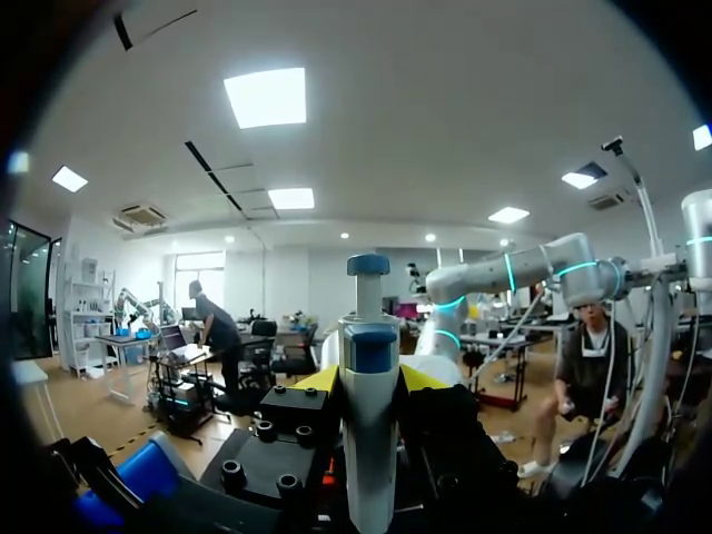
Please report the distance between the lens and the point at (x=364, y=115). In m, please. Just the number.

1.61

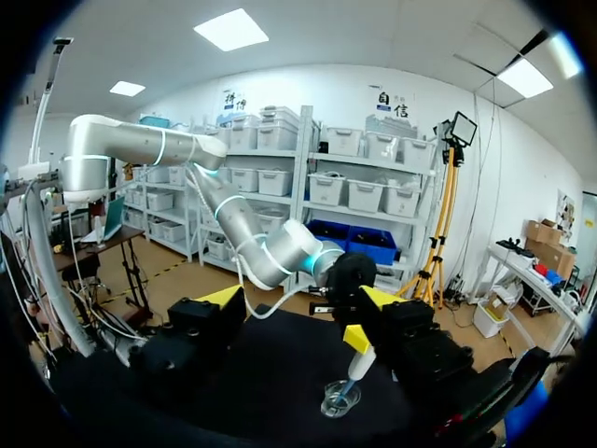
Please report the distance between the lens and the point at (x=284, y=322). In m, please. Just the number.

0.55

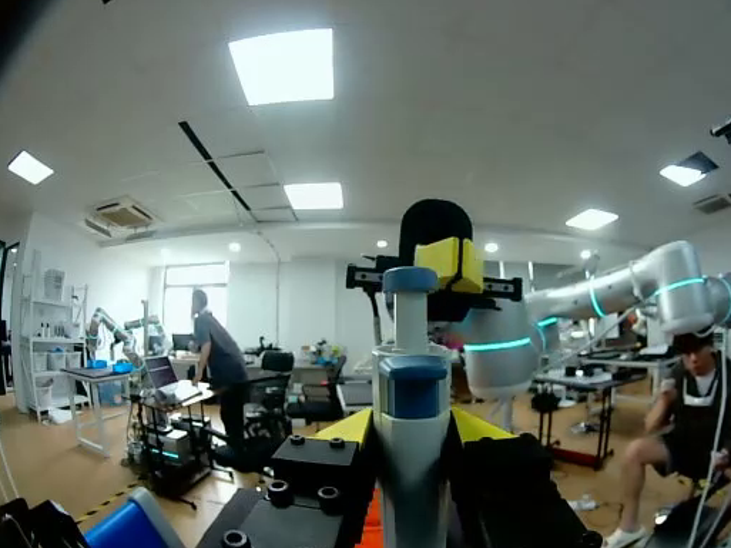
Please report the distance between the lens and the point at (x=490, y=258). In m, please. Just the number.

5.50

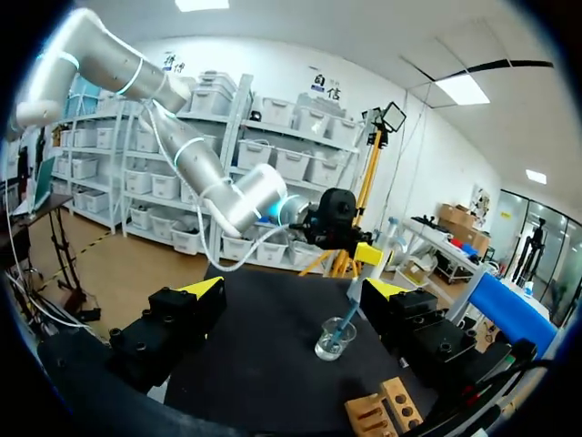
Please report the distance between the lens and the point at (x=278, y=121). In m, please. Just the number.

1.50

